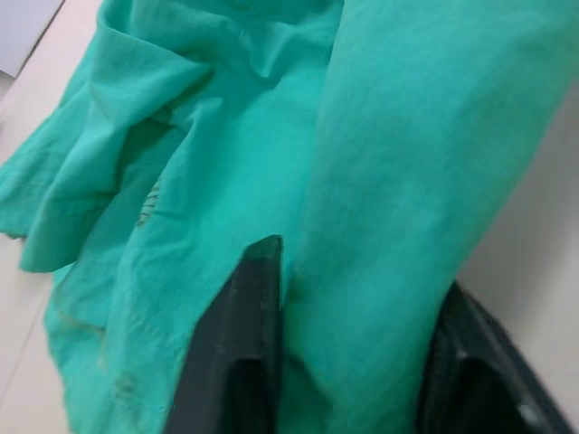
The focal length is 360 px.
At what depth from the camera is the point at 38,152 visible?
0.205 m

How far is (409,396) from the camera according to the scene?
2.54 inches

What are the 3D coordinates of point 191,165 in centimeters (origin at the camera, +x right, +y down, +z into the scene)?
(-3.4, -1.8, 12.4)

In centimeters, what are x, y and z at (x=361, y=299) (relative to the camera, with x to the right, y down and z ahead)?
(1.3, 1.5, 6.6)

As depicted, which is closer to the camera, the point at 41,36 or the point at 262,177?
the point at 262,177

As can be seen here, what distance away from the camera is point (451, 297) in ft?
0.205

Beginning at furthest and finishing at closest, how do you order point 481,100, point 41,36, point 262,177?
point 41,36 > point 262,177 > point 481,100

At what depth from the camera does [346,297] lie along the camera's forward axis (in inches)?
2.67

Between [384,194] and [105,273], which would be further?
[105,273]

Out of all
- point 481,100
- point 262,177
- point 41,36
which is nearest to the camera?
point 481,100

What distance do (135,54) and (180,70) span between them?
0.78 inches

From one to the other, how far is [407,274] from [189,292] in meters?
0.066

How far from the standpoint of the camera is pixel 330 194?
0.235ft

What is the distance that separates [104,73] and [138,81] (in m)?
0.016

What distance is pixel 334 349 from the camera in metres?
0.066

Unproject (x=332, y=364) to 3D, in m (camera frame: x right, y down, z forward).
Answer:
(0.008, 0.028, 0.066)

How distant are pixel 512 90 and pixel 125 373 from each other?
109mm

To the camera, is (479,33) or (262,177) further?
(262,177)

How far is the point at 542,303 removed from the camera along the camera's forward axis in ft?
0.241

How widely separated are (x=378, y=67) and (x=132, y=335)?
9.1 cm

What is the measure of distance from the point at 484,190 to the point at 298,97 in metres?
0.077

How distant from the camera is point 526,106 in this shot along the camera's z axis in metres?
0.063

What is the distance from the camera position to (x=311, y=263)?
7.2cm
